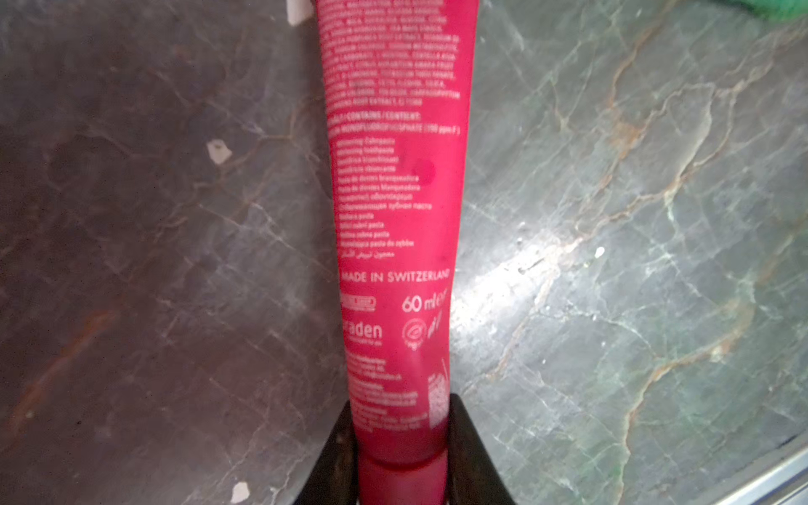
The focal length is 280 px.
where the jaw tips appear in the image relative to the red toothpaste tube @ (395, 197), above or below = below
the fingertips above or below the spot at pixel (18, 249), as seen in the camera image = below
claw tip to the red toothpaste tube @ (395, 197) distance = 0.07m
